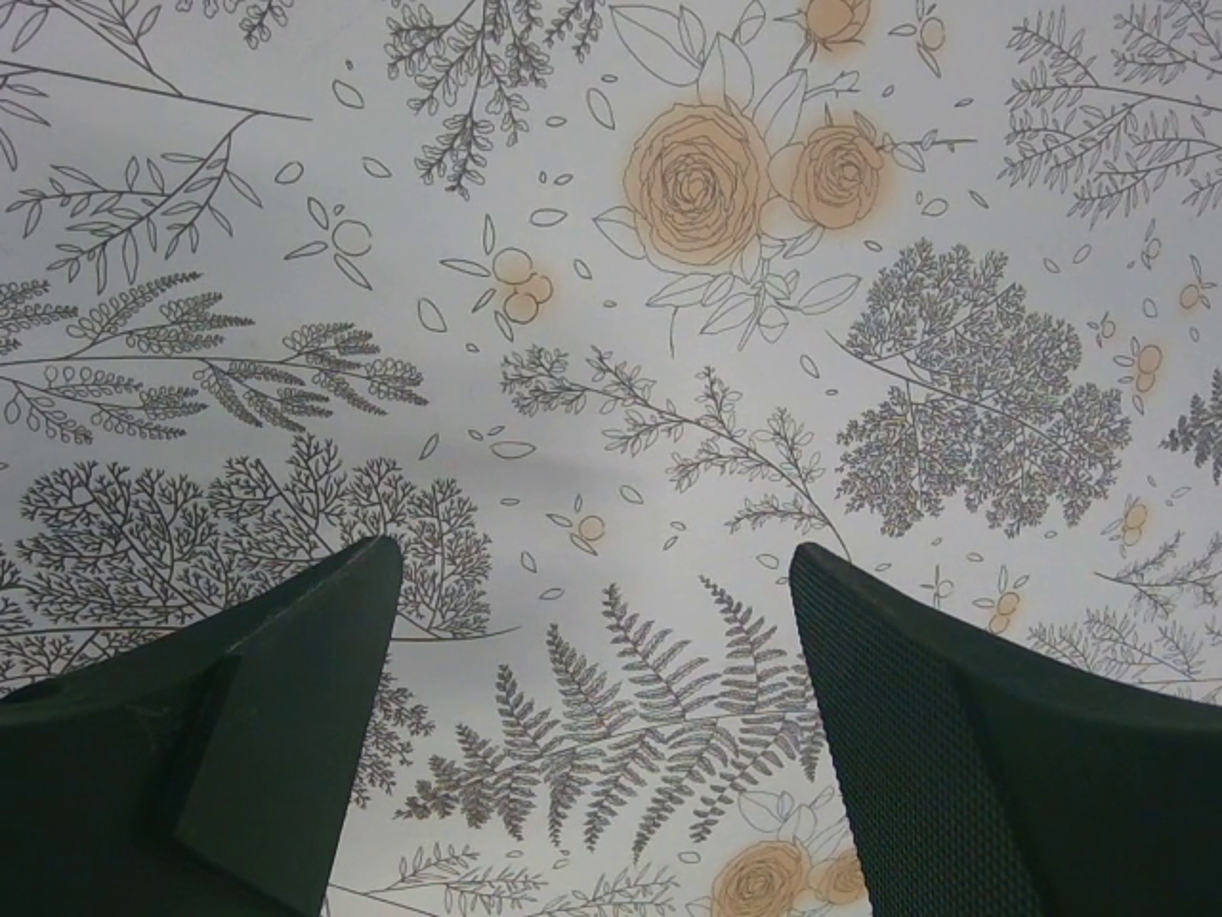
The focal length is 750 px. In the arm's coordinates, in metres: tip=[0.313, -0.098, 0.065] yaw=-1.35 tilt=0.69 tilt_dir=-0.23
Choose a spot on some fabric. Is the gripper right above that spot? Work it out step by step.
Fabric: pixel (600, 300)
Spot straight below the gripper: (526, 485)
Gap right in the image: about 0.020 m
Gap up in the image: about 0.047 m
Image right, in the arm's axes = (cos(yaw), sin(yaw)) = (cos(-1.35), sin(-1.35)) = (0.219, -0.976)
Image up, in the arm's axes = (-sin(yaw), cos(yaw)) = (0.976, 0.219)
Move = gap right * image right + gap up * image up = 0.020 * (0.219, -0.976) + 0.047 * (0.976, 0.219) = (0.050, -0.009) m
Target = tip + move = (0.313, -0.098) + (0.050, -0.009) = (0.363, -0.107) m
Length of the move = sqrt(0.050^2 + (-0.009)^2) = 0.051 m
Lined up (within 0.02 m)? 0.051 >= 0.02, so no
